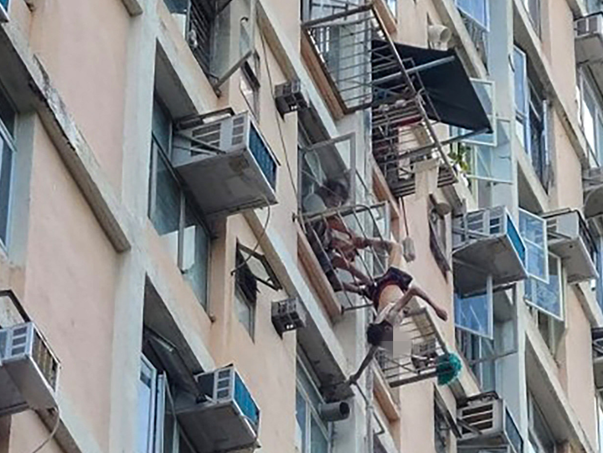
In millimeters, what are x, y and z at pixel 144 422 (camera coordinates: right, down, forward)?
(-970, 1207, 17010)

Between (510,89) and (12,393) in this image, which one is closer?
(12,393)

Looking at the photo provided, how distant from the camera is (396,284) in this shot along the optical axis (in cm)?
2076

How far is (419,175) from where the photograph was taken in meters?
23.6

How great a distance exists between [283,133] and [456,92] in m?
3.10

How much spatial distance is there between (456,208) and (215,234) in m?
6.37

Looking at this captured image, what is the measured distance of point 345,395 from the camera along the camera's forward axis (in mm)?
20329

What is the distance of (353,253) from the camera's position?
2086cm

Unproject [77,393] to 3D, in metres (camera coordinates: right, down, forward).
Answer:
(-1.28, 0.95, 15.71)

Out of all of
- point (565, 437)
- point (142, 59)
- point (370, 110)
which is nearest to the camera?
point (142, 59)

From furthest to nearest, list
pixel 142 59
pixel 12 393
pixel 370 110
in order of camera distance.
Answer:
1. pixel 370 110
2. pixel 142 59
3. pixel 12 393

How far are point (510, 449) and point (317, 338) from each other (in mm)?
4290

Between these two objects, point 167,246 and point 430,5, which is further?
point 430,5

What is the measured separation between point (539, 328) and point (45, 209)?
1179 centimetres

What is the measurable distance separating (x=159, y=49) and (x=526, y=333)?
8.65 m

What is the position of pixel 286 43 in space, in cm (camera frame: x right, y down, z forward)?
(-11, -136, 2044)

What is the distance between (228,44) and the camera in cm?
1923

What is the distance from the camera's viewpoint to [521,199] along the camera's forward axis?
88.8 feet

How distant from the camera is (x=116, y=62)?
678 inches

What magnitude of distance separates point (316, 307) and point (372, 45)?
281cm

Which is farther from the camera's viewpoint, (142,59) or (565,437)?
(565,437)

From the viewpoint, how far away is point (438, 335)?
2205cm

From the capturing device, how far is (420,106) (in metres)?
22.2
